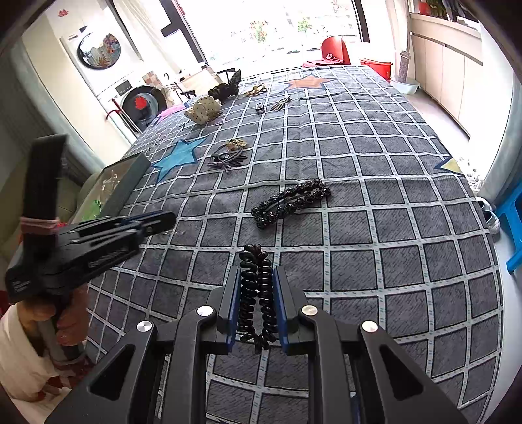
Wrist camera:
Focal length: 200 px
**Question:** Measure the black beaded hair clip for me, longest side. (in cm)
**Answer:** 8 cm

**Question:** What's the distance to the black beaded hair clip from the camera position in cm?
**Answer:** 19 cm

